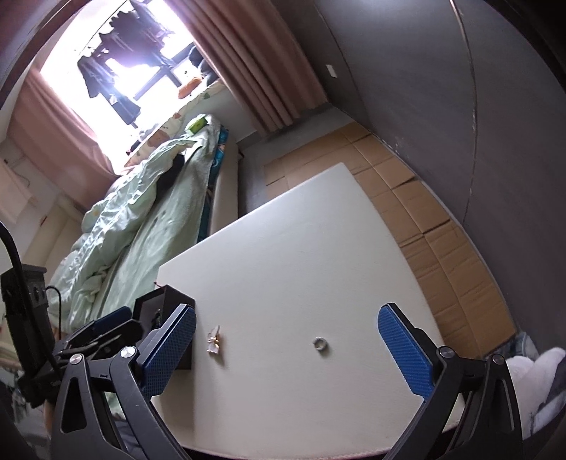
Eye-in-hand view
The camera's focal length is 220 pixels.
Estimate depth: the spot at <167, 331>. 81 millimetres
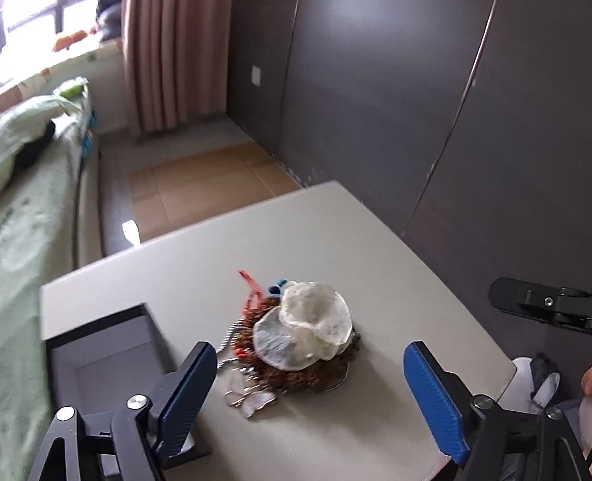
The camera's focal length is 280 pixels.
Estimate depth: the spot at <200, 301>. 252 millimetres
